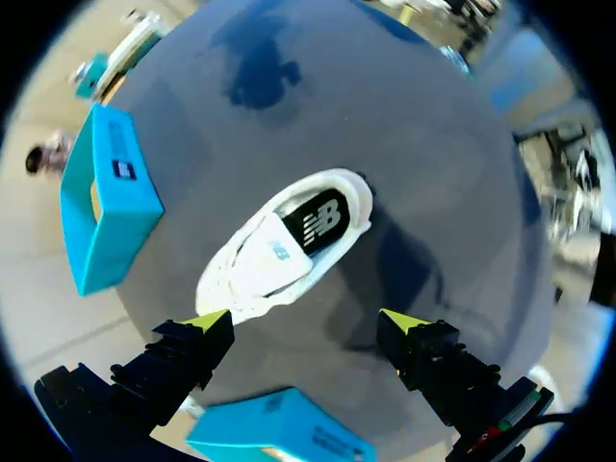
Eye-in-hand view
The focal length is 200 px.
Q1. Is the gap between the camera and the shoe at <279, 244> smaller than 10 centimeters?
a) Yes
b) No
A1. b)

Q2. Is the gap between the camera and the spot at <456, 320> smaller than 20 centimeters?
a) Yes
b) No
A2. b)

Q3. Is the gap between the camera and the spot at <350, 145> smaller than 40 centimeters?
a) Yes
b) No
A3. a)

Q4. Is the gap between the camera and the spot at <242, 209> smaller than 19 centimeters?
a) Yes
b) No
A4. b)

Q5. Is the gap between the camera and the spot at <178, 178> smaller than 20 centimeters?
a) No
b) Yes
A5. a)

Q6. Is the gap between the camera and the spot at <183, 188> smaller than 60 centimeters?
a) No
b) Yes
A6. b)

